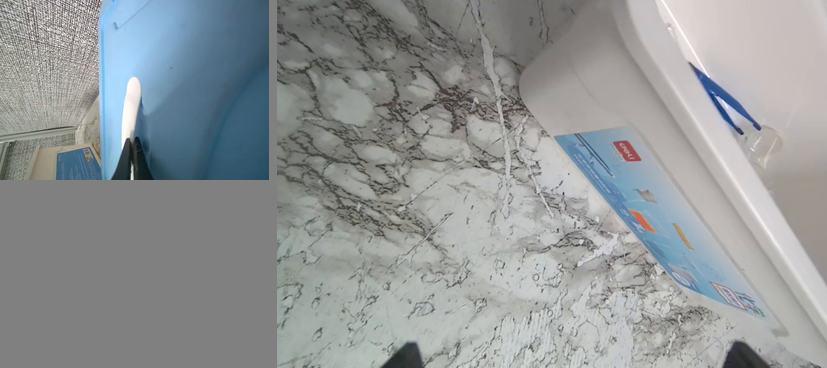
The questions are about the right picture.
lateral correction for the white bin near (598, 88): right
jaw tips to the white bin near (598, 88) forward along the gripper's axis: 4.6 inches
